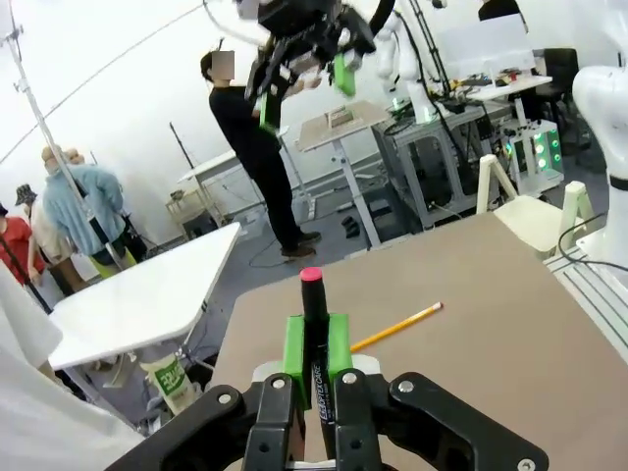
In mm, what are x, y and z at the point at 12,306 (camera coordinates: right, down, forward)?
(-504, 103, 427)

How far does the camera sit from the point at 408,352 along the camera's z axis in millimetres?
482

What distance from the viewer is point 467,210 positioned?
2.248 meters

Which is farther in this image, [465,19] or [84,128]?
[84,128]

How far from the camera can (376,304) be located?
60.2 centimetres

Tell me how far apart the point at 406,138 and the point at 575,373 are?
1.874 meters

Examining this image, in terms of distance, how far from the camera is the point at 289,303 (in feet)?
2.315

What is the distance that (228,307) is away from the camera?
2.627 meters

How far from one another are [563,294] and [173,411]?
5.738 feet

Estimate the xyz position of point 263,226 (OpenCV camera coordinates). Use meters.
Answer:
(-0.576, -0.198, 3.822)

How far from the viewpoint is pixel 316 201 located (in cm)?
384.6

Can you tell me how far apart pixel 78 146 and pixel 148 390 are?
11.274 ft

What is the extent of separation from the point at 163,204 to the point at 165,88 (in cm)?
144.4

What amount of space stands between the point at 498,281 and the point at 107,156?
15.088 feet

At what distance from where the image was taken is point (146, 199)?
163.67 inches

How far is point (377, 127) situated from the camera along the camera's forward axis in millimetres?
2460

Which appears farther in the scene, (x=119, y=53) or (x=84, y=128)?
(x=84, y=128)

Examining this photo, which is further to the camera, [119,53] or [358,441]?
[119,53]

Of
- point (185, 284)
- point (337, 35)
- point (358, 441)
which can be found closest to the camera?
point (358, 441)

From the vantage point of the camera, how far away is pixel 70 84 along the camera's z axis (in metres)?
3.390

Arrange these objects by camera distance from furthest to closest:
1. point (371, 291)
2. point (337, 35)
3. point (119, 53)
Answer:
point (119, 53) > point (371, 291) > point (337, 35)

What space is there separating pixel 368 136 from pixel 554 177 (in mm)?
2200

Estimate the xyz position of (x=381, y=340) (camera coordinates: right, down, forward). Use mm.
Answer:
(98, 147, 525)
